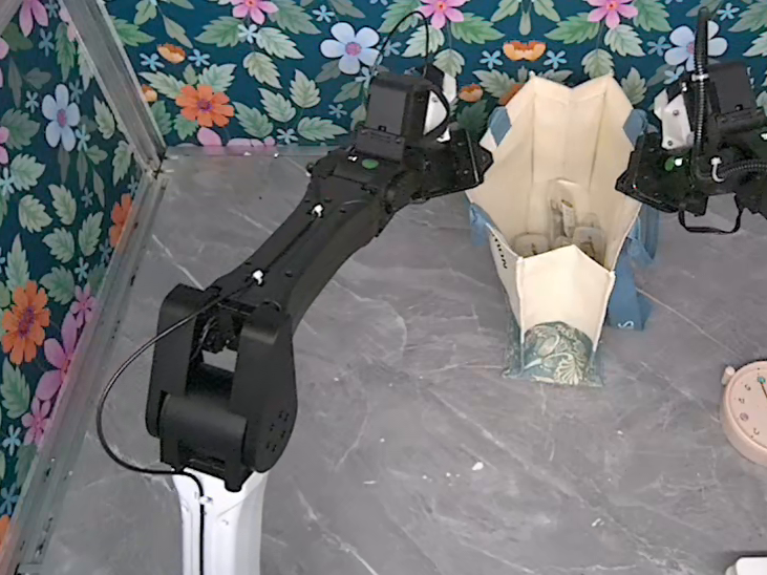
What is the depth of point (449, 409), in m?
0.961
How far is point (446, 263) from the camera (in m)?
1.098
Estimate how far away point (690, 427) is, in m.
0.942
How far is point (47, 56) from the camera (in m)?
1.006
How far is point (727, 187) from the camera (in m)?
0.683
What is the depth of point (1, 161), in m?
0.912
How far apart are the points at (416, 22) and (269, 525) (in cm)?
68.3
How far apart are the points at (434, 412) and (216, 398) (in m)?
0.438
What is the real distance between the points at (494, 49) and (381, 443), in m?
0.573
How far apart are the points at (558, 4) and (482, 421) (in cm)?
57.0
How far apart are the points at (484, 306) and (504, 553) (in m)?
0.322
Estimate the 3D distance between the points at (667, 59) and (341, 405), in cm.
67.6
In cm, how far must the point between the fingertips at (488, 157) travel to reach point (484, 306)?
22.2
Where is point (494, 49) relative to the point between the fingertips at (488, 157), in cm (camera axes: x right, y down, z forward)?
1.1, -17.3, 17.7
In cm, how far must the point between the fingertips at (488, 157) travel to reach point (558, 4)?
27.0
